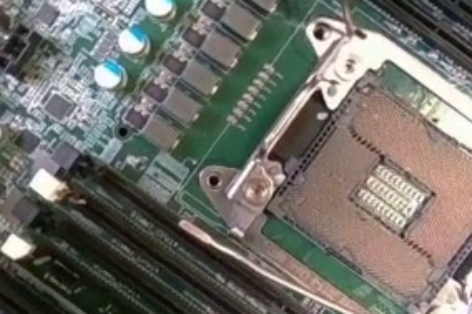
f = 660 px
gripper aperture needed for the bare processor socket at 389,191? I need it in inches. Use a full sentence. The width of the bare processor socket at 389,191 is 2.3 in.
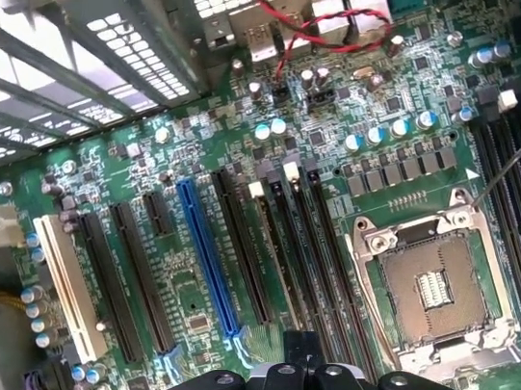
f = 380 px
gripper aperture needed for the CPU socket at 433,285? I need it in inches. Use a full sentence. The width of the CPU socket at 433,285 is 3.0 in.
